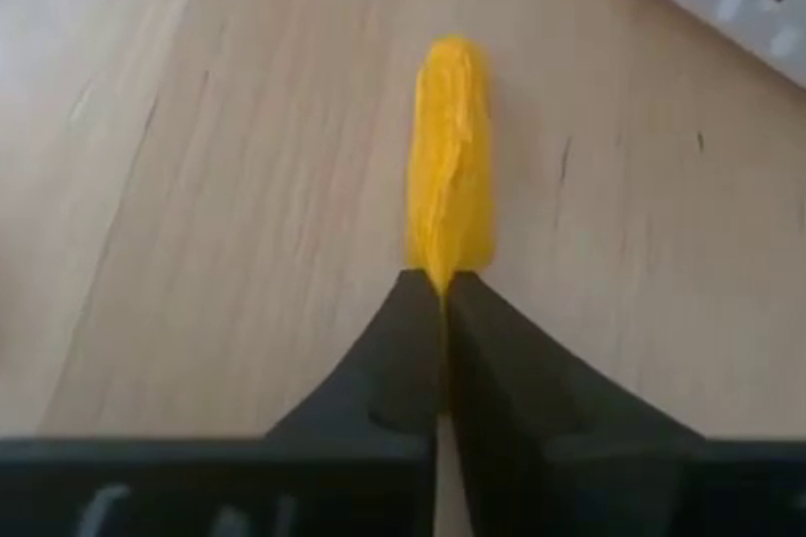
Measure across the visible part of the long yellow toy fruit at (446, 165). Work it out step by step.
Real size ≈ 1.4 cm
Endpoints: (409, 165), (489, 165)
Size in the image = 489 - 409 = 80 px
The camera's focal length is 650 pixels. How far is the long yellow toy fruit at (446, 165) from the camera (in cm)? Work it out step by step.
Depth = focal length · real size / size in the image = 650 · 1.4 / 80 = 11.4 cm
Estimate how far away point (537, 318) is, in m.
0.106
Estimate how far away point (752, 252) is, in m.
0.105
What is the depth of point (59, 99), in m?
0.133
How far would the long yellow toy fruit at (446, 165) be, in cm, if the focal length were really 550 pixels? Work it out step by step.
Depth = focal length · real size / size in the image = 550 · 1.4 / 80 = 9.6 cm
